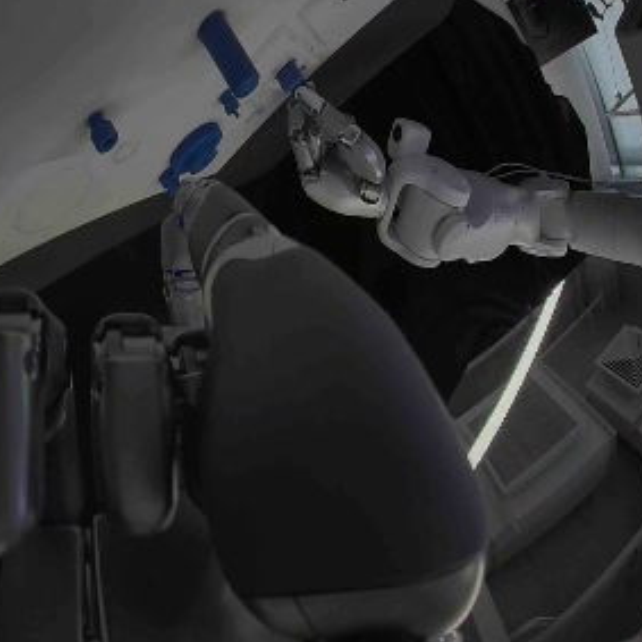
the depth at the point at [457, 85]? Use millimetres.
1134 mm
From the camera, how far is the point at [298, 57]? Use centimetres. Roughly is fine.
26 cm
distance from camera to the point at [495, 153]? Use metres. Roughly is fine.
1.21 m
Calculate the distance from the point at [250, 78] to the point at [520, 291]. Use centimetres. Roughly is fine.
157 cm
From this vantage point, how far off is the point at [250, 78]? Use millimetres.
129 mm
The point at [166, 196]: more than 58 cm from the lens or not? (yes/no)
no
